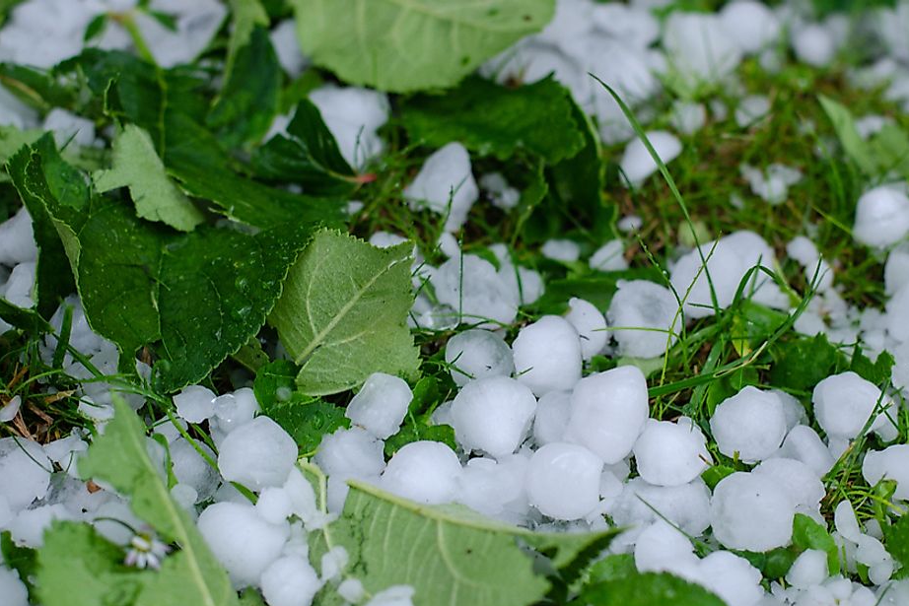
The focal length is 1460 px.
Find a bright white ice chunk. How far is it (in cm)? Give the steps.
Location: (608, 412)
Endpoints: (592, 449), (629, 367)
Size in the image = √((629 - 592)² + (449 - 367)²) = 90 px
True size ≈ 1.6 cm
Distance = focal length · true size / size in the image = 1460 · 1.6 / 90 = 26.0 cm
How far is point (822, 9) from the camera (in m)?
0.386
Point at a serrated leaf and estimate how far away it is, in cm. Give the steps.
Location: (429, 562)
Endpoints: (244, 597), (607, 542)
Size in the image = √((607 - 244)² + (597 - 542)²) = 367 px
True size ≈ 6.1 cm
Distance = focal length · true size / size in the image = 1460 · 6.1 / 367 = 24.3 cm
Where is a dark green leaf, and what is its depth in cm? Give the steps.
Location: (498, 118)
Endpoints: (402, 114), (576, 125)
Size in the image = √((576 - 402)² + (125 - 114)²) = 174 px
True size ≈ 3.8 cm
Distance = focal length · true size / size in the image = 1460 · 3.8 / 174 = 31.9 cm
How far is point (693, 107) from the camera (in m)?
0.345
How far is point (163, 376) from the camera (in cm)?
26.5
